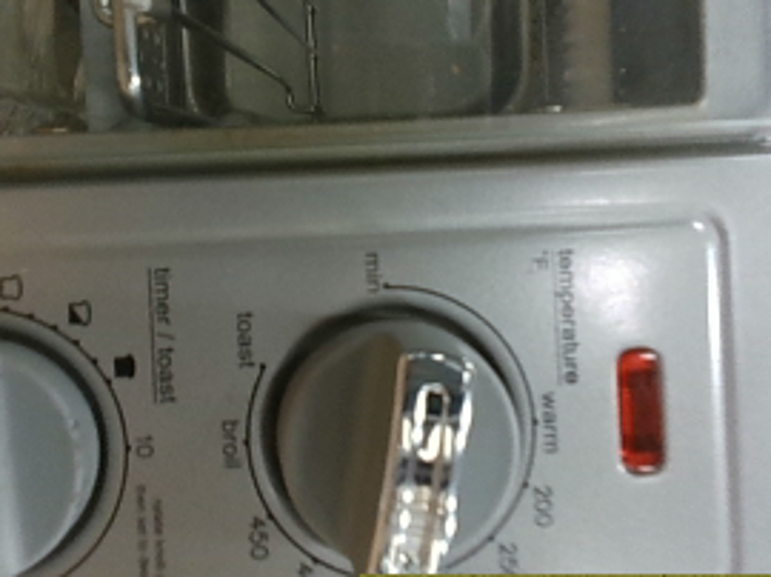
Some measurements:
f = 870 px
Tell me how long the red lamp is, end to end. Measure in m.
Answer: 0.020
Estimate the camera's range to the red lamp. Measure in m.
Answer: 0.135
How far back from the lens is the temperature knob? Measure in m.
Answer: 0.109
